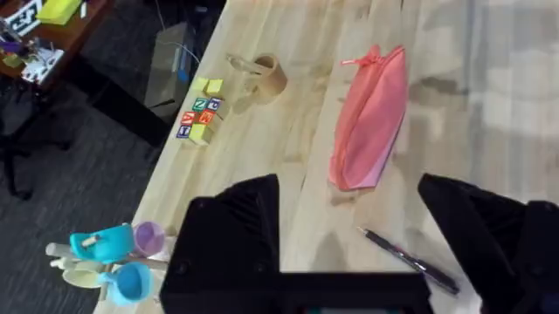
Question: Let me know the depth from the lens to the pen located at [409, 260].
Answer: Around 42.3cm.

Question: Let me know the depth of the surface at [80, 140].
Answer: Around 214.1cm.

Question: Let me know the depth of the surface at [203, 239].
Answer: Around 12.4cm.

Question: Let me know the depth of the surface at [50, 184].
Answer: Around 206.6cm.

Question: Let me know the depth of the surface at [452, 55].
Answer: Around 53.0cm.

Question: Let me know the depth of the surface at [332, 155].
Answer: Around 43.9cm.

